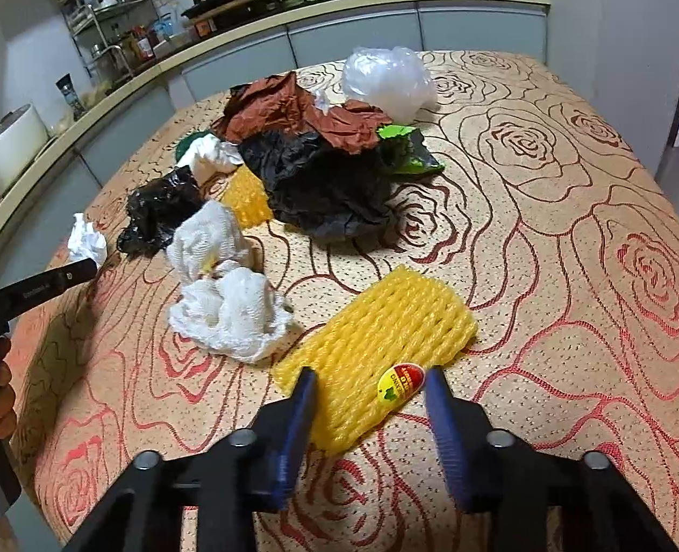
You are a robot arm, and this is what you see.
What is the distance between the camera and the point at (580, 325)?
about 11.8cm
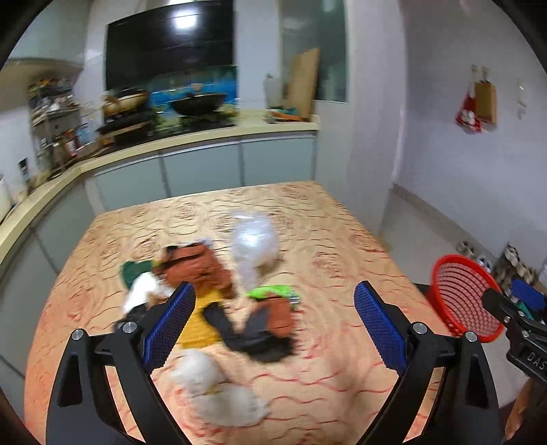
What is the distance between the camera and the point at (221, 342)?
about 21.0cm
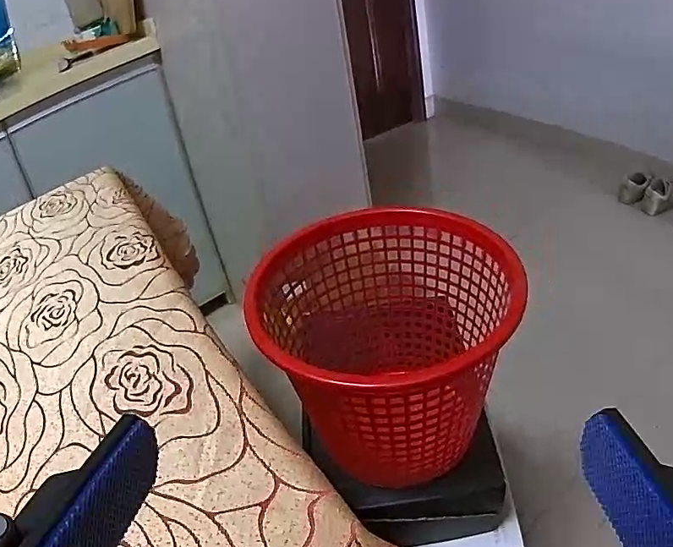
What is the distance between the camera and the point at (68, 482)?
about 7.9cm
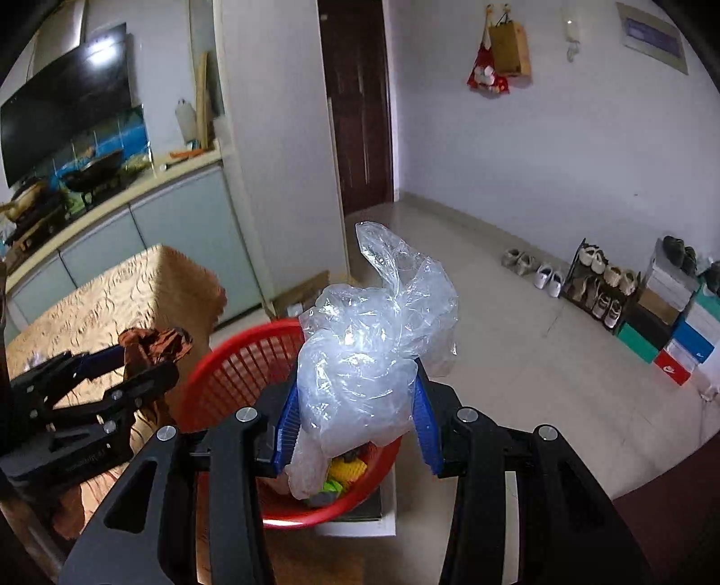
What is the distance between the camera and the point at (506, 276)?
about 136.3cm
